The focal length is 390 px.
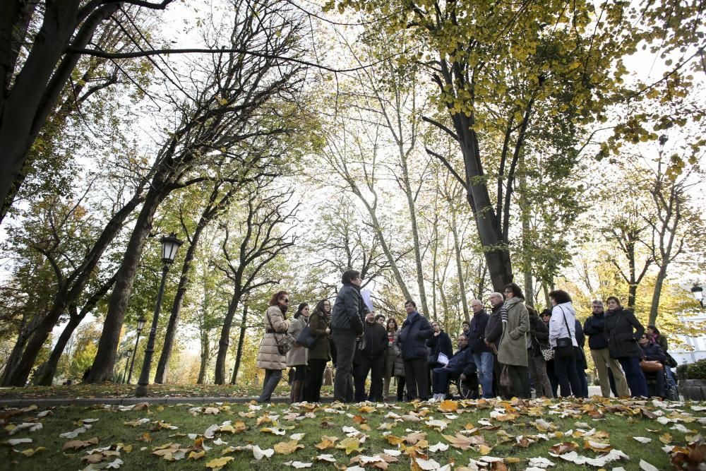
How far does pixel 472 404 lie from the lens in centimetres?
510

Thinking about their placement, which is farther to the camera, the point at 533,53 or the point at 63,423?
the point at 533,53

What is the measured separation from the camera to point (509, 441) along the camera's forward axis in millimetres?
3480

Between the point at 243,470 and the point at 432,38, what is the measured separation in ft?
23.7

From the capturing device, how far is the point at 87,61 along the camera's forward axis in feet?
42.0

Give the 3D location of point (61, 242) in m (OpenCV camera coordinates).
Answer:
(-14.62, 0.35, 19.75)

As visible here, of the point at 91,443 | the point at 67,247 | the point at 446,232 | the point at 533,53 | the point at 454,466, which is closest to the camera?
the point at 454,466

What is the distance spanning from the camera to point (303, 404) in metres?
5.33

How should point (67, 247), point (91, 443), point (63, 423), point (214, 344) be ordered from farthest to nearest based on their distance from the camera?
1. point (214, 344)
2. point (67, 247)
3. point (63, 423)
4. point (91, 443)

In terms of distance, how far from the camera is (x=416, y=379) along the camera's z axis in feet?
25.9

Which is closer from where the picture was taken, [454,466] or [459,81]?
[454,466]

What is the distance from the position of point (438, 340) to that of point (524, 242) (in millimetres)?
3481

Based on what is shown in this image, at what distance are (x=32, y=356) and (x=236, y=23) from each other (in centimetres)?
1376

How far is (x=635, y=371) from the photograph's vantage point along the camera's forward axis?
7.54m

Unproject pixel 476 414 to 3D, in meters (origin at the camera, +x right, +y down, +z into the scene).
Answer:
(1.46, 2.11, 4.64)

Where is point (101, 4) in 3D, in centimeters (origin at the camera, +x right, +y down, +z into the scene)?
(-310, -284, 484)

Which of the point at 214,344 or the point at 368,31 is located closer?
the point at 368,31

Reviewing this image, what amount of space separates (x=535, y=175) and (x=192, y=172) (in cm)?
1176

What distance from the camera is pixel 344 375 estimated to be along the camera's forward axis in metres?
6.64

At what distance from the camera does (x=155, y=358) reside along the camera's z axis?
41.9 m

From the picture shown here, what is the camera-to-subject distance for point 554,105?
32.0 feet

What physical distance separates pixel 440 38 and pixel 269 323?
18.7 feet

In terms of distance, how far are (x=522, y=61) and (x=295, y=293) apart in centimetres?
1971
